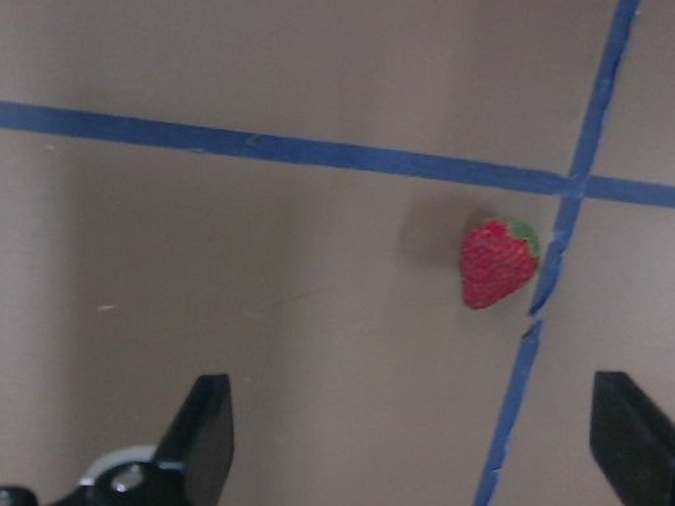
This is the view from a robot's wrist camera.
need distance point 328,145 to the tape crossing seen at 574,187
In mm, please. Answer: 108 millimeters
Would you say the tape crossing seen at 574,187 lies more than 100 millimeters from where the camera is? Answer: yes
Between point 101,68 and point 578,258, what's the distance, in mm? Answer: 209 millimeters
